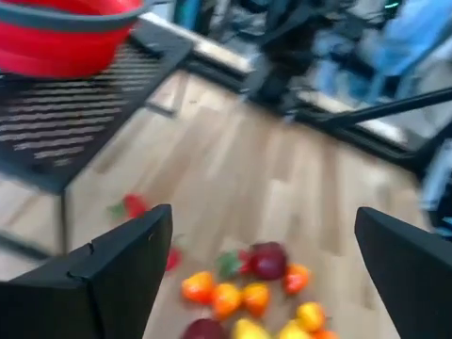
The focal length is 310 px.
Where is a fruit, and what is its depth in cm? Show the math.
Location: (266, 254)
Edge pixels: (268, 242), (268, 280)
Size in the image = 280 - 242 = 38 px
Real size ≈ 4.5 cm
Depth = focal length · real size / size in the image = 310 · 4.5 / 38 = 36.7 cm
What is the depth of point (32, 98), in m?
0.27
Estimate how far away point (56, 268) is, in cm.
6.3
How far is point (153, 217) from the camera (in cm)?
9.4
